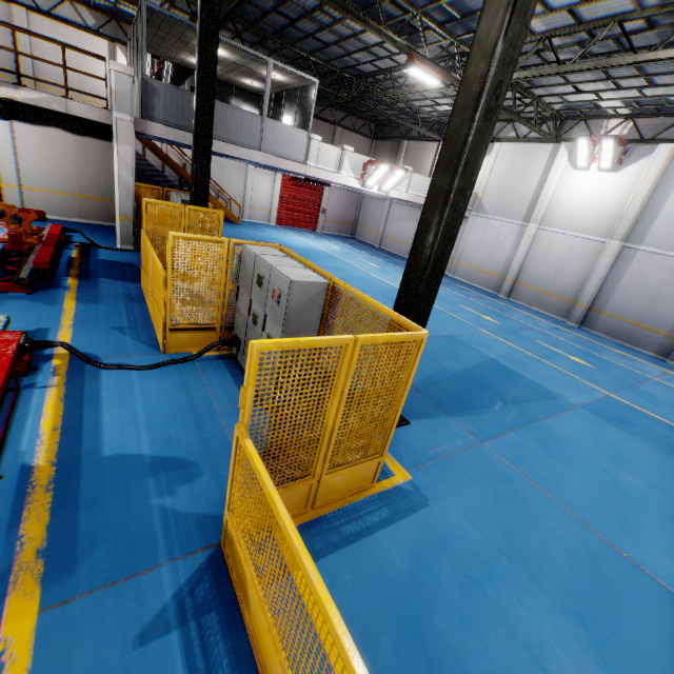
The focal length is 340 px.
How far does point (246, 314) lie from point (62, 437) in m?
3.08

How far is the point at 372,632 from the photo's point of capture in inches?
116

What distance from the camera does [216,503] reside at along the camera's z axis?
3.75m

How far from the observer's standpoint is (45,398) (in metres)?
4.63

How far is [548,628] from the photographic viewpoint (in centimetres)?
331

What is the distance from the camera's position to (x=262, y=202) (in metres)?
25.7

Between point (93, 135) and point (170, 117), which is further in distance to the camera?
point (93, 135)

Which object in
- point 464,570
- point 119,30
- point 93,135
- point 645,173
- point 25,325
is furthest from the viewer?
point 119,30

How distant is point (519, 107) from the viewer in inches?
666

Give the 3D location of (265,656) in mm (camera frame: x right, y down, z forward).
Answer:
(-529, 2379, 2508)

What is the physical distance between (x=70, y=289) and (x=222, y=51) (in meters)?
10.4

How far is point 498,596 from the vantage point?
3.49 meters

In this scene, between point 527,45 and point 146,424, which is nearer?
point 146,424

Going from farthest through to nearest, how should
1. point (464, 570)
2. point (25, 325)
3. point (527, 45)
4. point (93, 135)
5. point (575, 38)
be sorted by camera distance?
point (93, 135) → point (527, 45) → point (575, 38) → point (25, 325) → point (464, 570)

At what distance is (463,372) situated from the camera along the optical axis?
8539 millimetres

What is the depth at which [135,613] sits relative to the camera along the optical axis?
8.93 ft

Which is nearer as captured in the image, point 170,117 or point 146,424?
point 146,424

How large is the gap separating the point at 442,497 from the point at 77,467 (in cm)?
448

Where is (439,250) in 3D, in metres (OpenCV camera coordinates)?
(1.42, -1.20, 4.67)

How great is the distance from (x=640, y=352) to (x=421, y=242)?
15.7m

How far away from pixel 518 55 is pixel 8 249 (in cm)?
1144

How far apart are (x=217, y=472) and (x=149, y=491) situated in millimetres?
739

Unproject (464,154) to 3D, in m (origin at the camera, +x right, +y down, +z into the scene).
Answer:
(1.58, -2.26, 4.17)
